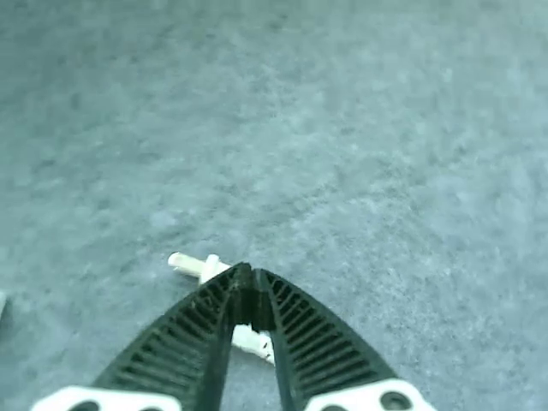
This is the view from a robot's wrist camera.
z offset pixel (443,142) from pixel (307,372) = 10.0 cm
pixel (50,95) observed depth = 19.7 cm
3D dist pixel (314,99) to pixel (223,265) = 9.2 cm
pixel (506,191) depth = 18.0 cm
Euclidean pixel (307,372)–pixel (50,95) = 19.1 cm
